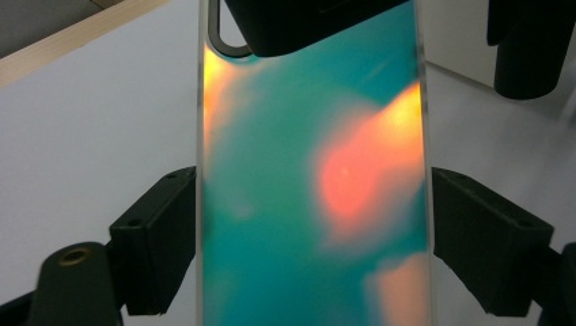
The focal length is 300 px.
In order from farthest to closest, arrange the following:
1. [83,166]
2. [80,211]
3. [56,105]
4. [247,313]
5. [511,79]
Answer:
1. [56,105]
2. [83,166]
3. [80,211]
4. [511,79]
5. [247,313]

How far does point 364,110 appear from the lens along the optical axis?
3.15 inches

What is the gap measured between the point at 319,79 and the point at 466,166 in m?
0.17

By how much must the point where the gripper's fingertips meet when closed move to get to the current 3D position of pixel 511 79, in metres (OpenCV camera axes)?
(0.127, -0.059, 0.066)

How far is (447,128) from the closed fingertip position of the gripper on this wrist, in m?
0.17

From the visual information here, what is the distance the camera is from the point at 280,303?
0.252ft

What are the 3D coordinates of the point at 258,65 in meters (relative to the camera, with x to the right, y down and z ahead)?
(-0.008, -0.027, 0.080)

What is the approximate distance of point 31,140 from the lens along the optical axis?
239mm

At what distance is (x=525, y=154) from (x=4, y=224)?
36.4 cm

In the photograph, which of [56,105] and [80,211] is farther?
[56,105]

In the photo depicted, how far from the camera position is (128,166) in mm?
220

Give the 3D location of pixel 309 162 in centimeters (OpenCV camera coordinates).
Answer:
(0.6, 0.0, 7.9)

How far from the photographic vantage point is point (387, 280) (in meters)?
0.08

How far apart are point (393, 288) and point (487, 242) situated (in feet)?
0.09

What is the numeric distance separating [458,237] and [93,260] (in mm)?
89

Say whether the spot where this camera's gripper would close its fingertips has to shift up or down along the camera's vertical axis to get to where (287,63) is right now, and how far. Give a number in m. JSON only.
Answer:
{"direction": "up", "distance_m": 0.035}

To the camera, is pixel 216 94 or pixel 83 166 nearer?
pixel 216 94

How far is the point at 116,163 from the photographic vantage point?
0.728 feet

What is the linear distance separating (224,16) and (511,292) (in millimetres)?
351

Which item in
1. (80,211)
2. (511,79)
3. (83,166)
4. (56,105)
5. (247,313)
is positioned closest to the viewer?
(247,313)

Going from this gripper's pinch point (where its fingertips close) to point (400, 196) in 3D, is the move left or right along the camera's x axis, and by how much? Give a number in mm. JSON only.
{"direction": "right", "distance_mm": 21}

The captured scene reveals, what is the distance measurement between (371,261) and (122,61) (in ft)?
1.02

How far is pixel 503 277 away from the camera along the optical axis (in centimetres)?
6.5

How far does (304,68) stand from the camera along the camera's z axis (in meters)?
0.08

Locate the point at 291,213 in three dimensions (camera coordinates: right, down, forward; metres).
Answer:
(0.001, 0.014, 0.079)

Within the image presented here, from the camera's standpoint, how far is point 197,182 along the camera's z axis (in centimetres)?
8.1

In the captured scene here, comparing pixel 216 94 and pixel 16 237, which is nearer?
pixel 216 94
